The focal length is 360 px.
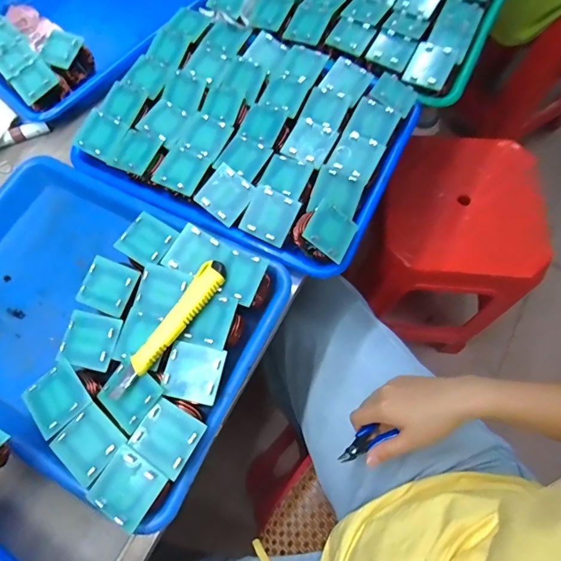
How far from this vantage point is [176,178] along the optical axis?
36.1 cm

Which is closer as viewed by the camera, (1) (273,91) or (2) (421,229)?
(1) (273,91)

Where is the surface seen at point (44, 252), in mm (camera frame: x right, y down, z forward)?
(-261, -31, 403)

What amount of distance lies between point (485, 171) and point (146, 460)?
2.297 feet

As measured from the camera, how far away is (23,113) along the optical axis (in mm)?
442

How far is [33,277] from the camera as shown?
15.49 inches

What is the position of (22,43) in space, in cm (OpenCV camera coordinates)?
(-31.6, -29.0, 44.5)

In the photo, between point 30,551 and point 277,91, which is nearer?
point 30,551

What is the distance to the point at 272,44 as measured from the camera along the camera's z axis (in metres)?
0.426

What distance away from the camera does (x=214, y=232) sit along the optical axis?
363 millimetres

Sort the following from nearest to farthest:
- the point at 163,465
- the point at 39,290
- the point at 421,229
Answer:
the point at 163,465
the point at 39,290
the point at 421,229

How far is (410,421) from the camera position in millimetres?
364

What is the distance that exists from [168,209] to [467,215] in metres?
0.553

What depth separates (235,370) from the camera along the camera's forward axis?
0.320 meters

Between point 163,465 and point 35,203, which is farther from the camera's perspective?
point 35,203

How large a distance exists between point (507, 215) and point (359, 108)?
41.4cm

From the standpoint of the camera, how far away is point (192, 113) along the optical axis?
397 millimetres

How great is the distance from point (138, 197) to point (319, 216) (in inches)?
7.72

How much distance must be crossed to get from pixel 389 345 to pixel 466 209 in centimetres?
35.2

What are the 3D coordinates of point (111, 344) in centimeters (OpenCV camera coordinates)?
(-14.5, 5.5, 31.2)

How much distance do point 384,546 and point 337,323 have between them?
24.8 cm

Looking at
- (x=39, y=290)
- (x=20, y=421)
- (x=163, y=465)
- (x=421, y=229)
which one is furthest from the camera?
(x=421, y=229)

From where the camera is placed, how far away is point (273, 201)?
1.119 ft
